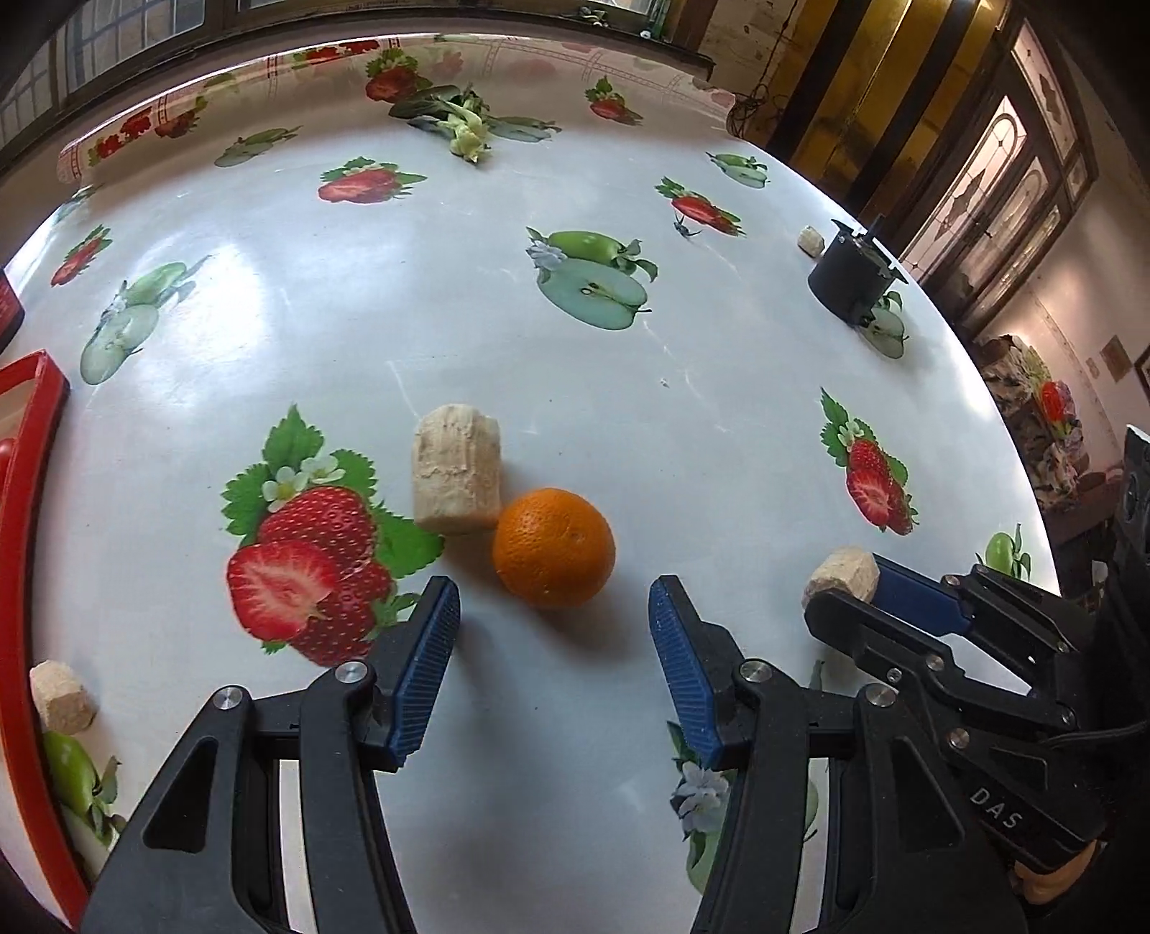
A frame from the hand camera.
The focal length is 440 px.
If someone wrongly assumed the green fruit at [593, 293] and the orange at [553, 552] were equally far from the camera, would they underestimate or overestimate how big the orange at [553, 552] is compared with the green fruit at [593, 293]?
overestimate

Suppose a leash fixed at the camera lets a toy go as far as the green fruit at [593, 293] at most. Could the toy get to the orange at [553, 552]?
yes

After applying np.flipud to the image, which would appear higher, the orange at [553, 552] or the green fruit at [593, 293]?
the orange

